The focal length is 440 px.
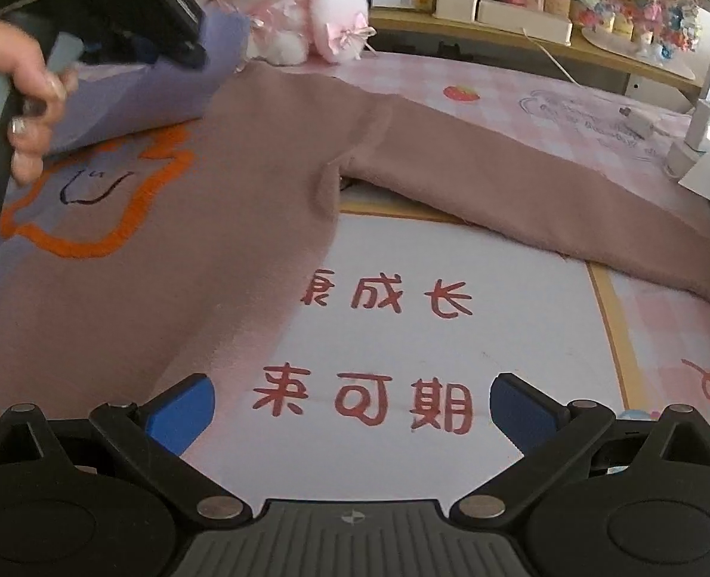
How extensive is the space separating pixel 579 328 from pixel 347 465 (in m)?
0.143

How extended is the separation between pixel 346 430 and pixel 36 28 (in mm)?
235

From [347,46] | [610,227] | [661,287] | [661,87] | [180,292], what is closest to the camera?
[180,292]

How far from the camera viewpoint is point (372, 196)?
11.48 inches

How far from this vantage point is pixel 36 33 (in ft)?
0.468

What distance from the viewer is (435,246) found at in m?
0.260

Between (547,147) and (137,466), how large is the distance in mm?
383

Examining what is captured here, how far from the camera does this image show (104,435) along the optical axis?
7.3 centimetres

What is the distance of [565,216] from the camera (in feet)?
0.906

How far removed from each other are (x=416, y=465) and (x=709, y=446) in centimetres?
12.7

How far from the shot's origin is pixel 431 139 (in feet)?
1.099

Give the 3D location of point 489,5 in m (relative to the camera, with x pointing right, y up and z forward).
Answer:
(0.172, 0.355, 0.461)

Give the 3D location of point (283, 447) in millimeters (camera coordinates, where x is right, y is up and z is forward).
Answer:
(-30, -67, 177)

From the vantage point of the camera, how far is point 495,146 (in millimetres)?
333

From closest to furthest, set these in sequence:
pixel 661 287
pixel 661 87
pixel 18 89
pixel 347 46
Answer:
pixel 18 89
pixel 661 287
pixel 347 46
pixel 661 87

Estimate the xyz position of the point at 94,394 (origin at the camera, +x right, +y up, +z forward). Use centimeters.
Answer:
(-12.0, -5.0, 17.8)

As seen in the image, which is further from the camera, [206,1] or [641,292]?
[206,1]

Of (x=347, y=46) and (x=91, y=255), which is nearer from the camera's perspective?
(x=91, y=255)

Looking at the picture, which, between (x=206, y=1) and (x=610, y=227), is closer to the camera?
(x=610, y=227)

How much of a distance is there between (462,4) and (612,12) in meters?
0.207

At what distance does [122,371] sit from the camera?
0.187m

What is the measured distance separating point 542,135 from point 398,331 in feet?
0.859

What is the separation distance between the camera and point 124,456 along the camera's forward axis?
2.66 inches
